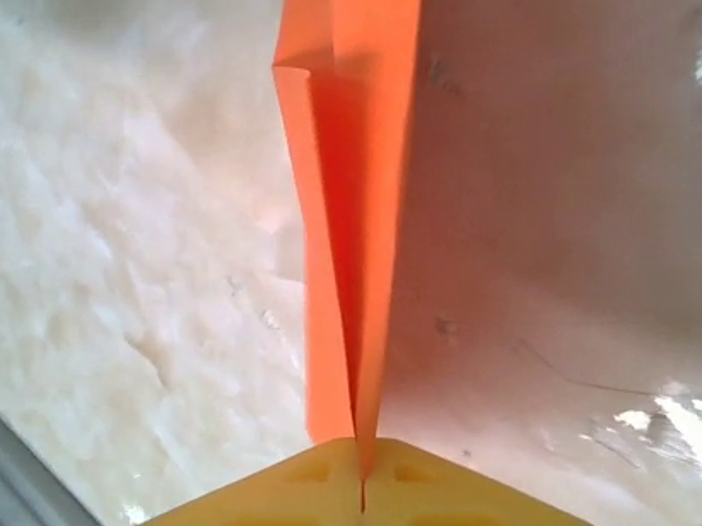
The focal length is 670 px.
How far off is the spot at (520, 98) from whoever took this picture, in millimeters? Estimated at 125 mm.
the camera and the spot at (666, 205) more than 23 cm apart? No.
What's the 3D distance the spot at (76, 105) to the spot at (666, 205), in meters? Somewhere around 0.188 m.
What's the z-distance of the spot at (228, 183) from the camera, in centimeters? The camera is 18.2 cm from the spot at (228, 183).
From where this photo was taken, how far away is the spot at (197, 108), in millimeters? Approximately 184 mm.
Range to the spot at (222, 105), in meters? Maybe 0.177 m.
